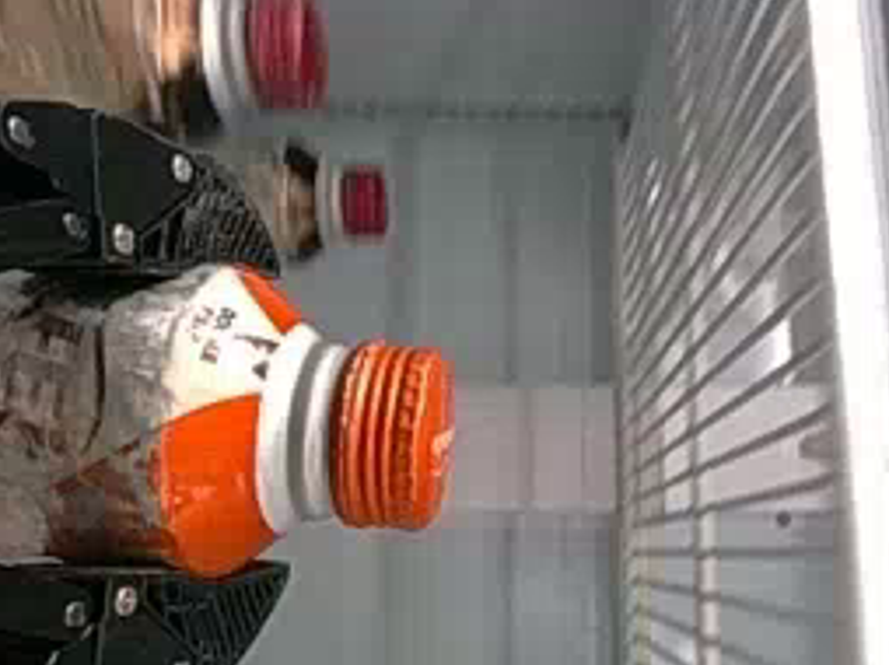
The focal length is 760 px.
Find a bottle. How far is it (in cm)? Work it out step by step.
Position in the image: (138, 421)
Opposite edges: (171, 281), (171, 565)
Size in the image = 565 − 281 = 284 px
Real size ≈ 5.2 cm
Depth = focal length × real size / size in the image = 760 × 5.2 / 284 = 13.9 cm
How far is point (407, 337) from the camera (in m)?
0.525
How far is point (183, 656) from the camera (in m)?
0.139
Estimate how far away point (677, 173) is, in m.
0.362
